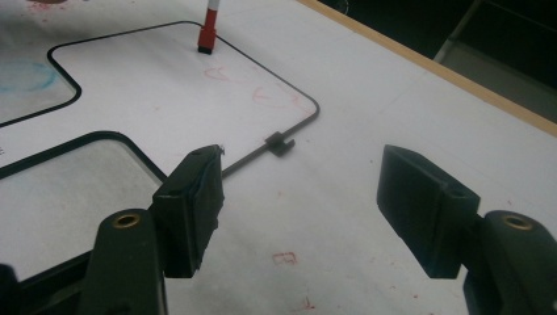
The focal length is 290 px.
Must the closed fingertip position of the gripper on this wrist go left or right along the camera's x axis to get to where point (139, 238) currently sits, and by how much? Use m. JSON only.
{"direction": "left", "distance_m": 0.039}

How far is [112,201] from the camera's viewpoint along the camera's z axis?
0.17 m

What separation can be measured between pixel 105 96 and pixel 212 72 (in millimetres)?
95

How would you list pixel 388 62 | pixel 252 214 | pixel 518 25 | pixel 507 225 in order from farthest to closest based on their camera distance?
pixel 518 25 → pixel 388 62 → pixel 252 214 → pixel 507 225

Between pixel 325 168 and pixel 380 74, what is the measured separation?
19.2 centimetres

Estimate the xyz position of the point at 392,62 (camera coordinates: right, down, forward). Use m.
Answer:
(0.153, -0.128, 0.382)

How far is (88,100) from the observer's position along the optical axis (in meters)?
0.22

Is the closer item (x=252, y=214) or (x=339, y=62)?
(x=252, y=214)

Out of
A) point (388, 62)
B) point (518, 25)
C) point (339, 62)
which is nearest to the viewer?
point (339, 62)

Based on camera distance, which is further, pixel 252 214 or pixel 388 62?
pixel 388 62

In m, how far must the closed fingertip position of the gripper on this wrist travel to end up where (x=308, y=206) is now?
0.09

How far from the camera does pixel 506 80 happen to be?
4.334 feet

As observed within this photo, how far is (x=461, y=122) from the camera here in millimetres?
314

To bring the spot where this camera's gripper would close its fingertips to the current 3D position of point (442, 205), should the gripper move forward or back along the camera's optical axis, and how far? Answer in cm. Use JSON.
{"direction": "back", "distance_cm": 4.1}

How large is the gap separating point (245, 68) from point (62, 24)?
0.622 ft

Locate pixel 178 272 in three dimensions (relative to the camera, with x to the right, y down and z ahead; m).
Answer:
(-0.026, 0.030, 0.074)

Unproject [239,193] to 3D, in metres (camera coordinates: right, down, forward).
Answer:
(-0.026, 0.024, 0.192)

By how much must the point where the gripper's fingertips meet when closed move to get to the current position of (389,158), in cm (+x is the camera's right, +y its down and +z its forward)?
(2.8, -0.6, -1.8)

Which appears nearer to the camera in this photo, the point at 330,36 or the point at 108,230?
the point at 108,230

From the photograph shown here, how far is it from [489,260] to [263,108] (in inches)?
8.41

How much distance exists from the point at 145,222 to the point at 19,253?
12.8 centimetres

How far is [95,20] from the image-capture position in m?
0.30

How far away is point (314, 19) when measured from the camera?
42.9 centimetres

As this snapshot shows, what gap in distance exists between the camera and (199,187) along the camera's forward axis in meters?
0.08

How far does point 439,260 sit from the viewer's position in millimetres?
74

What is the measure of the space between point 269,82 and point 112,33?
6.73 inches

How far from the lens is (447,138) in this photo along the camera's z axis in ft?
0.94
